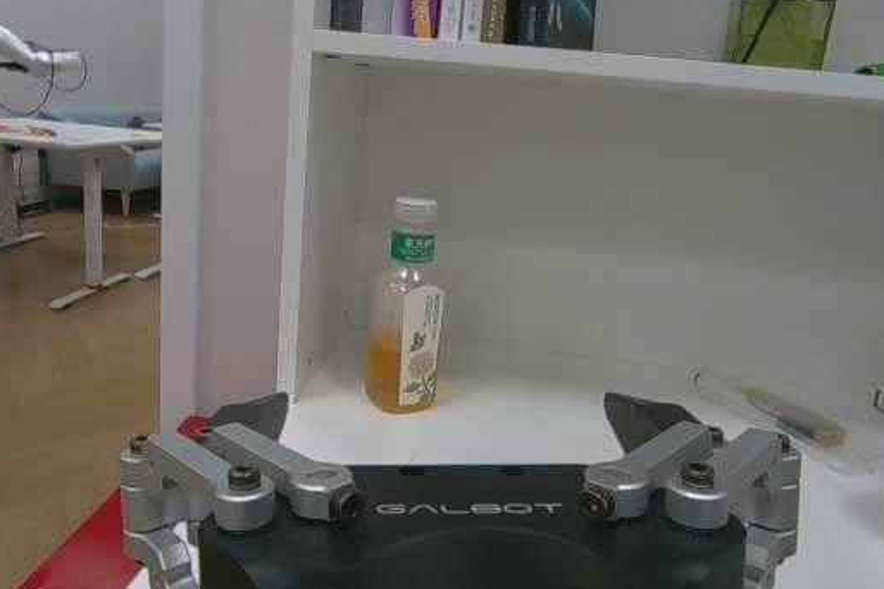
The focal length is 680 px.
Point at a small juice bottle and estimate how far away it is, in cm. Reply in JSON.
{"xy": [405, 309], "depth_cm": 62.4}
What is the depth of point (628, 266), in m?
0.818
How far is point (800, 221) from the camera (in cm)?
78.0
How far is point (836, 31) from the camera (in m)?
0.737
